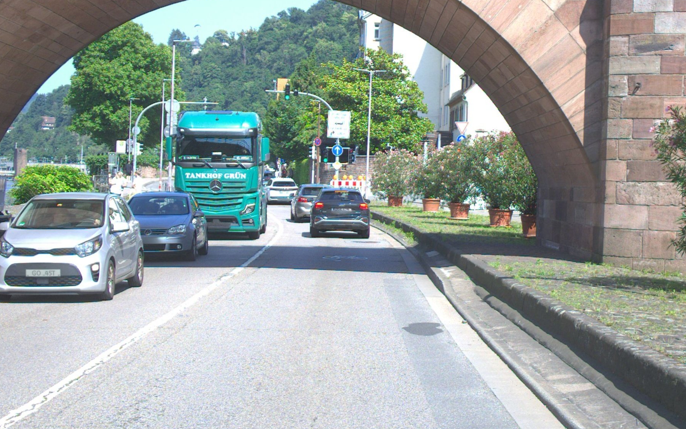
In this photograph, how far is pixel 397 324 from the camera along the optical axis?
15.3 metres

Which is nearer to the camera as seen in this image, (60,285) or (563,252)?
(60,285)

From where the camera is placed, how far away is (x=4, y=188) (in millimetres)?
28427

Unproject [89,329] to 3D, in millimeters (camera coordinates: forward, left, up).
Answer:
(14206, 2740, -1240)

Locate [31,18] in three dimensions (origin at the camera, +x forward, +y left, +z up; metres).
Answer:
(22.87, 5.42, 3.39)

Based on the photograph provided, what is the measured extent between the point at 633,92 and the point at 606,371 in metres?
10.4

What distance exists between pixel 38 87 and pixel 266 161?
11.2m

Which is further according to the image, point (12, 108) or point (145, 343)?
point (12, 108)

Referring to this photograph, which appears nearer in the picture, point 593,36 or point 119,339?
point 119,339

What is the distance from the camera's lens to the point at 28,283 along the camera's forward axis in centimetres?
1753

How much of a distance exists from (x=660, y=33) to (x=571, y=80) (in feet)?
5.36

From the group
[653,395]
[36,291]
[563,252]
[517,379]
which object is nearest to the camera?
[653,395]

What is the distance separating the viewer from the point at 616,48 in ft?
66.7

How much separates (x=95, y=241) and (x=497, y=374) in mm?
8029

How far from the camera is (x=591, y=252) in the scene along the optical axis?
871 inches

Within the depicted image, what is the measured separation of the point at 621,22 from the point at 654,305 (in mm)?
7384

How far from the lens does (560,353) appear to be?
11857 millimetres

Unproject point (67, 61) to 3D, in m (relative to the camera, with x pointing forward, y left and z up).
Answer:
(27.22, 5.72, 3.15)

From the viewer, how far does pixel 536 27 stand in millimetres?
20587

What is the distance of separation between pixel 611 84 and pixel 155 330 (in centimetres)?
961

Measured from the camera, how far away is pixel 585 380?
1033 centimetres

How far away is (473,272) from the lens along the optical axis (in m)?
21.6

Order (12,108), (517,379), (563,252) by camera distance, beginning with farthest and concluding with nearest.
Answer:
(12,108)
(563,252)
(517,379)
